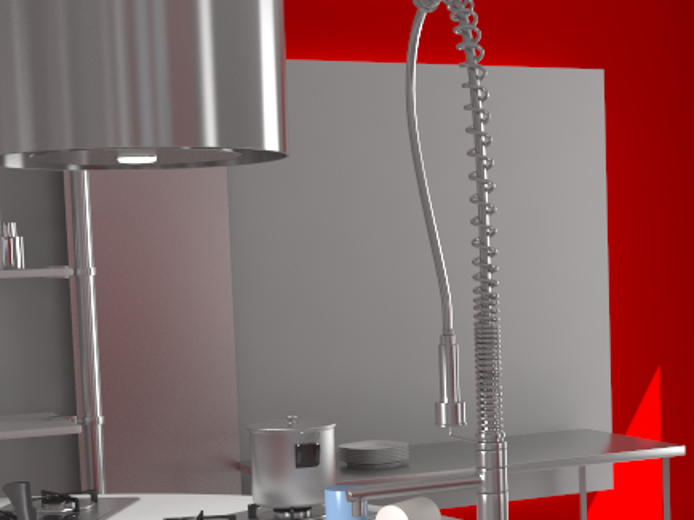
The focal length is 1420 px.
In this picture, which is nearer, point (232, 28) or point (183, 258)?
point (232, 28)

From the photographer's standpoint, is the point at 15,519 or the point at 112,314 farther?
the point at 112,314

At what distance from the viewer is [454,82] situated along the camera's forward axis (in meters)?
5.80

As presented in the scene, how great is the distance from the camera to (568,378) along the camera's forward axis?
5983 mm

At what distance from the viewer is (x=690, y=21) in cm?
659

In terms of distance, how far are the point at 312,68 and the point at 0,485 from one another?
77.0 inches

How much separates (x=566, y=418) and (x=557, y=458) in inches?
35.0

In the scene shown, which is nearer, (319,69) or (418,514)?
(418,514)

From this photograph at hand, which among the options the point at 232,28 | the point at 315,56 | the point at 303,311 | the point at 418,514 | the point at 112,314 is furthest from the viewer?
the point at 315,56

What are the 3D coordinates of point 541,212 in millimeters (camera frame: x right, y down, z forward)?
(815, -200, 5941)

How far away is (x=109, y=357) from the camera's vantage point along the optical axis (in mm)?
5191

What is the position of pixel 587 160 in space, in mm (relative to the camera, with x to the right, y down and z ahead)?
(1023, -419, 6028)

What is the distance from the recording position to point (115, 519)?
3.09 metres

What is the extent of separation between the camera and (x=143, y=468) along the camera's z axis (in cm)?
523

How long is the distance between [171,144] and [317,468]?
28.3 inches

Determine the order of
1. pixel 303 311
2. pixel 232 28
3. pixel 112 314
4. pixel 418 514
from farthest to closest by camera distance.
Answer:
pixel 303 311 > pixel 112 314 > pixel 232 28 > pixel 418 514

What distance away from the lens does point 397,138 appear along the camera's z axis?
5.70 metres

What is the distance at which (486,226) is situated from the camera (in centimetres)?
182

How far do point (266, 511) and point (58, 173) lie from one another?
8.15 feet

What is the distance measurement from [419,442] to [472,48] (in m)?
4.00

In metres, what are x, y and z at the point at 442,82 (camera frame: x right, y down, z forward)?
(0.39, -0.71, 5.78)

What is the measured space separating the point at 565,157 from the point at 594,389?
100 centimetres

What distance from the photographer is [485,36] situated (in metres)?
6.19
